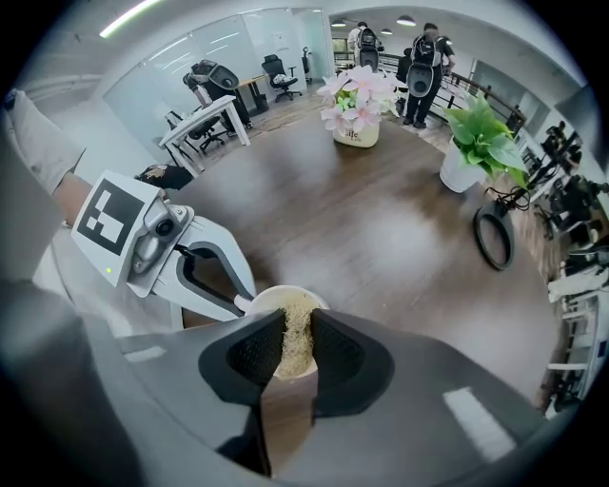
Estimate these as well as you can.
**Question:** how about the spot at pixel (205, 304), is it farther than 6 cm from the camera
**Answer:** Yes.

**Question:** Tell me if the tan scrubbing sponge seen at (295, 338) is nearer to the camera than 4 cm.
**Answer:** No.

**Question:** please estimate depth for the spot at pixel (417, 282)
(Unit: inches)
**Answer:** 7.2 in.

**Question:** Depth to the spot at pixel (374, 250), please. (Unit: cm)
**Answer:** 21.6 cm.

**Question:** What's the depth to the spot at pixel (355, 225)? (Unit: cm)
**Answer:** 23.9 cm.

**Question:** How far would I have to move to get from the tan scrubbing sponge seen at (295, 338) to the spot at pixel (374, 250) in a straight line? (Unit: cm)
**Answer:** 17.8 cm.

